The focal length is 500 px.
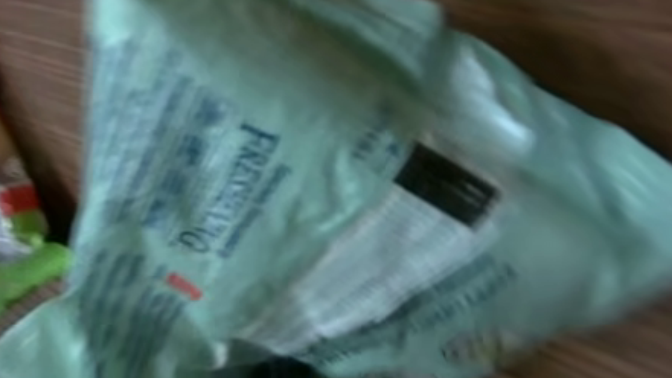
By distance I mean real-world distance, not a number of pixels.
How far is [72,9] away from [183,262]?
82 mm

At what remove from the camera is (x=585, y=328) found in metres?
0.085

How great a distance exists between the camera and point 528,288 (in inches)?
3.09

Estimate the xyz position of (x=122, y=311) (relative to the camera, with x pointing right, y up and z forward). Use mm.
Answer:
(-38, -22, 84)

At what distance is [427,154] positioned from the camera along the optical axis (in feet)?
0.234

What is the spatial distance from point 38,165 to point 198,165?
0.107 meters

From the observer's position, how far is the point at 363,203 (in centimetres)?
7.3

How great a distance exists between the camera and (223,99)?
0.069 metres

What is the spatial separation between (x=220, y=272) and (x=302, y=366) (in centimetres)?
2.3

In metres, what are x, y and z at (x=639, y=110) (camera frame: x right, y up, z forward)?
(0.041, 0.011, 0.073)

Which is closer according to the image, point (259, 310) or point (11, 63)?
point (259, 310)

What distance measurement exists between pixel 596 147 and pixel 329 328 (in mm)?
48

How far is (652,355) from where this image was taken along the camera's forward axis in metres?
0.082

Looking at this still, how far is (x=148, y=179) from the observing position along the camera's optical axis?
0.246ft

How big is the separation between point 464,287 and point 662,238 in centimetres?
2.8

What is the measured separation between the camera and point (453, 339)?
0.085 metres

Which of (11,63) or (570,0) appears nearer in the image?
(570,0)

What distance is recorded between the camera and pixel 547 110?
7.5 cm

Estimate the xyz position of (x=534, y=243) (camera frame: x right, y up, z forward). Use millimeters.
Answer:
(28, -8, 74)

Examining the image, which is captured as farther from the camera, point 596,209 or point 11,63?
point 11,63
